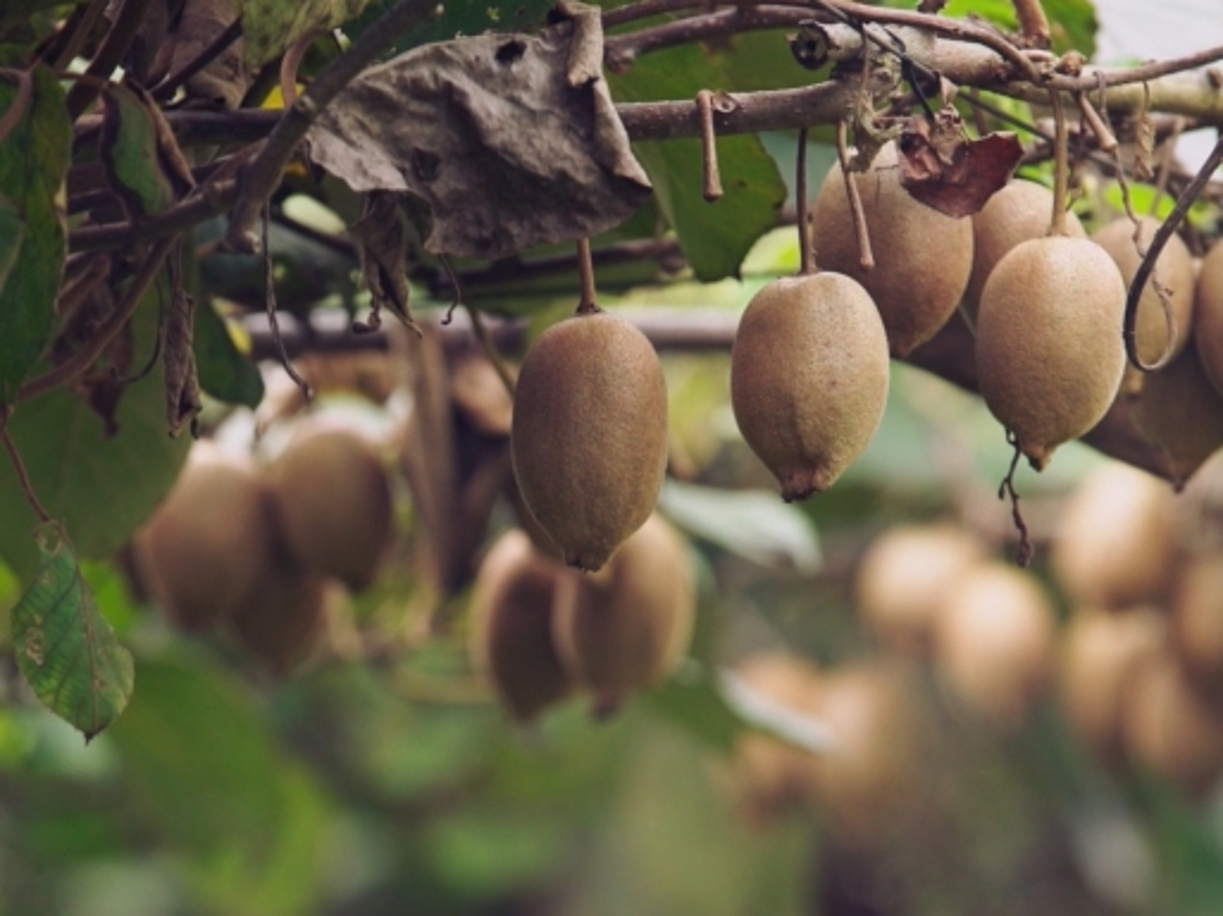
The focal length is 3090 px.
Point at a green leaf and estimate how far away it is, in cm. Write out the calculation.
Position in the image: (685, 168)
Edges: (656, 53), (740, 268)
Span in pixels = sqrt((740 - 656)^2 + (268 - 53)^2) = 231 px
Actual span: about 6.6 cm
Depth = focal length * actual span / span in pixels = 3090 * 6.6 / 231 = 88.3 cm
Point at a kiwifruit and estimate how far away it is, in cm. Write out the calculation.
Position in the image: (590, 435)
Edges: (587, 568), (592, 313)
Span in pixels = sqrt((592 - 587)^2 + (568 - 313)^2) = 255 px
Actual span: about 6.2 cm
Depth = focal length * actual span / span in pixels = 3090 * 6.2 / 255 = 75.1 cm
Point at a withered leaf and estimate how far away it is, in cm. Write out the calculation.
Position in the image: (489, 139)
Edges: (318, 122), (632, 153)
Span in pixels = sqrt((632 - 318)^2 + (153 - 122)^2) = 316 px
Actual span: about 7.4 cm
Depth = focal length * actual span / span in pixels = 3090 * 7.4 / 316 = 72.4 cm
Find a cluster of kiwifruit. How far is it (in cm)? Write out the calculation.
Position in the image: (270, 540)
Edges: (158, 604), (387, 473)
Span in pixels = sqrt((387 - 158)^2 + (604 - 473)^2) = 264 px
Actual span: about 10.2 cm
Depth = focal length * actual span / span in pixels = 3090 * 10.2 / 264 = 119.4 cm
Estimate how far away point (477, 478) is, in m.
1.248
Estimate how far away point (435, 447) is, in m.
1.234
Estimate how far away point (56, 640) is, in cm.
78.2
